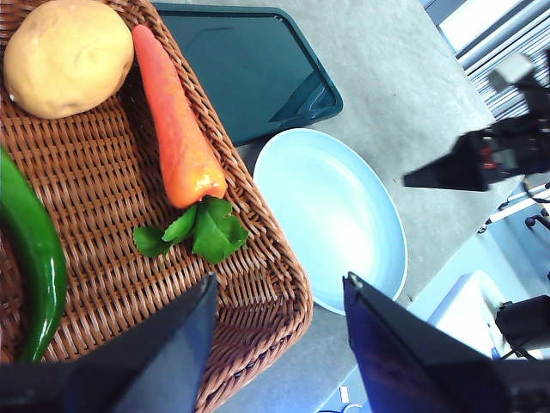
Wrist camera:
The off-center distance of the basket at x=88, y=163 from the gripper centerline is 136 millimeters left.
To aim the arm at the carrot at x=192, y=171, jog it 58 millimeters left and 4 millimeters up.
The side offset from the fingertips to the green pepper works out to 140 millimeters left.
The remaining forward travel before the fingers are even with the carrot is 132 millimeters.
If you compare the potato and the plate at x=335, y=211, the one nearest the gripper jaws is the potato.
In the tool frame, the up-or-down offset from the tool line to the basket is 4 millimeters up.
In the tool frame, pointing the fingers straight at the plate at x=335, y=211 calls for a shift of 59 millimeters right and 80 millimeters down.
